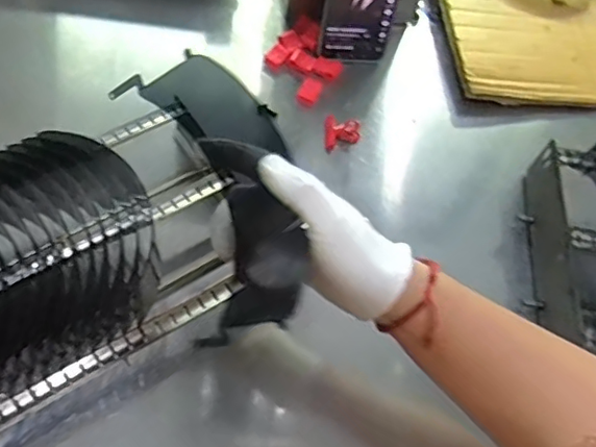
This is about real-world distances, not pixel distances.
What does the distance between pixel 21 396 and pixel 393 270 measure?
0.888 feet

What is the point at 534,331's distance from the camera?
1.351 feet

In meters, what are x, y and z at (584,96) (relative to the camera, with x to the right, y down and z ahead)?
(0.316, -0.148, 0.726)

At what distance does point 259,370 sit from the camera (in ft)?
2.073

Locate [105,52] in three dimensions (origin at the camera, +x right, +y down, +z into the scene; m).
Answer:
(-0.213, -0.189, 0.629)

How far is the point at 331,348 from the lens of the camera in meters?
0.654

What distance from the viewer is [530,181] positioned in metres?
0.640

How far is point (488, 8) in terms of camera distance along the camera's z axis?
0.730 metres

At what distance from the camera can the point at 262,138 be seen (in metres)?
0.659

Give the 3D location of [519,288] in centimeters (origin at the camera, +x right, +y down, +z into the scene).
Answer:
(19.4, 5.4, 59.3)

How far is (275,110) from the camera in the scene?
64.5 cm

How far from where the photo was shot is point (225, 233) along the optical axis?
0.402 m

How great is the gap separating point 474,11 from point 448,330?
468mm

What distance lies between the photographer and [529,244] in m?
0.612

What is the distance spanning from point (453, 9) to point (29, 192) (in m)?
0.517
